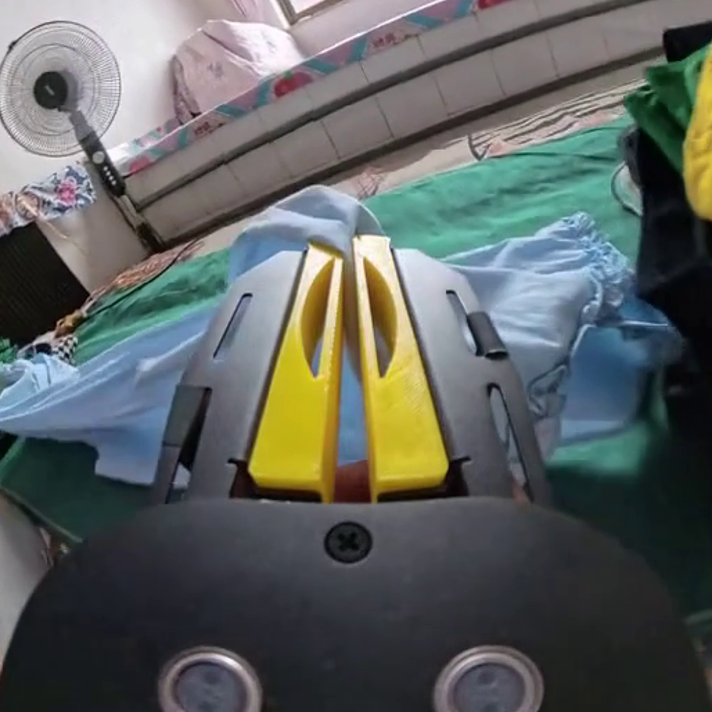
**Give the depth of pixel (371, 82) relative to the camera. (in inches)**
around 68.0 inches

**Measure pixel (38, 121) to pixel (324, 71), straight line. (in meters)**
around 1.576 meters

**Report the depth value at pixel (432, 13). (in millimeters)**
around 1399 millimeters

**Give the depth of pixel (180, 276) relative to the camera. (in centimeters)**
around 146.3 centimeters

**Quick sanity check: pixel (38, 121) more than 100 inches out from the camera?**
no

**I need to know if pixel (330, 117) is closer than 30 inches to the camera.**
no

